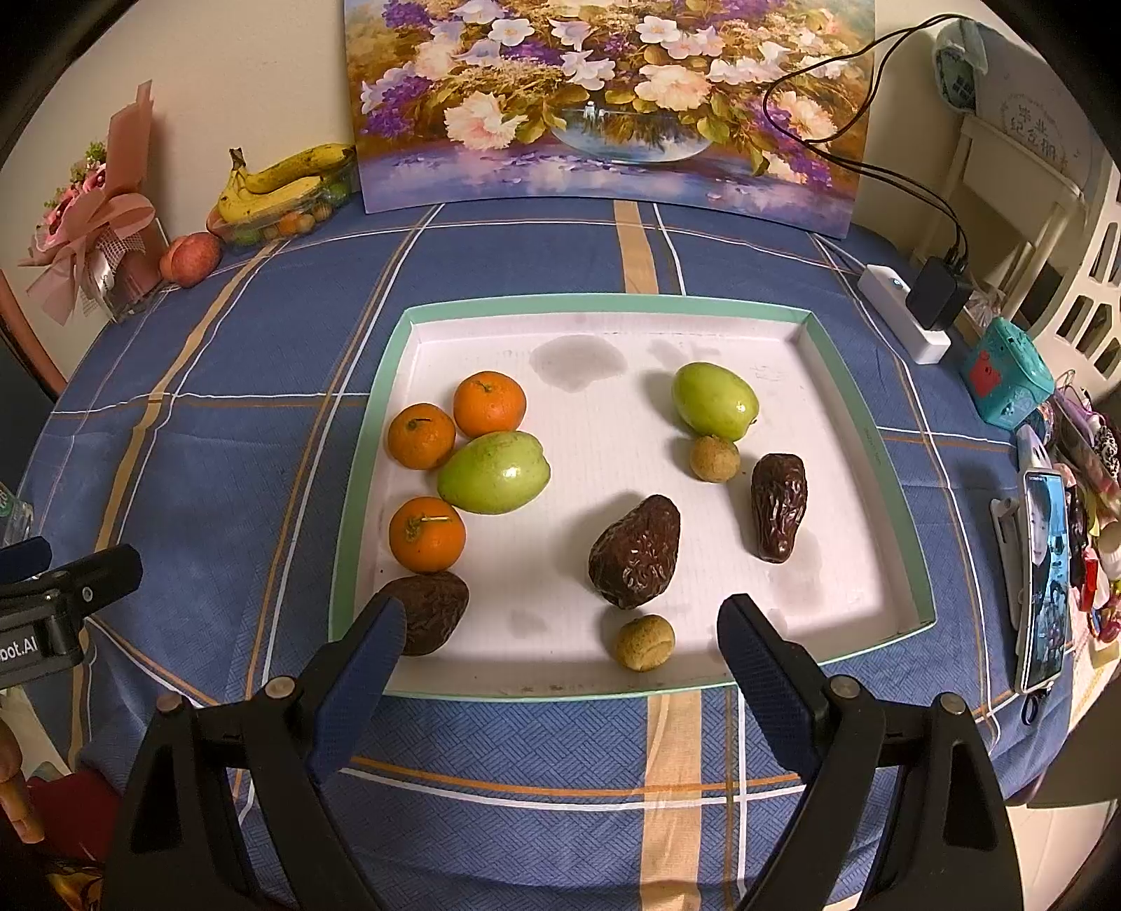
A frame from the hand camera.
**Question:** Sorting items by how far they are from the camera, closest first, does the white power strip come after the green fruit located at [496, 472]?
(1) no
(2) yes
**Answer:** 2

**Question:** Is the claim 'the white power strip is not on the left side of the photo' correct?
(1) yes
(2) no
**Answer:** 1

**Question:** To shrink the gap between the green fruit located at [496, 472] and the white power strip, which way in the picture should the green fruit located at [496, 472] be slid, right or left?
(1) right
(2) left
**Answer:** 1

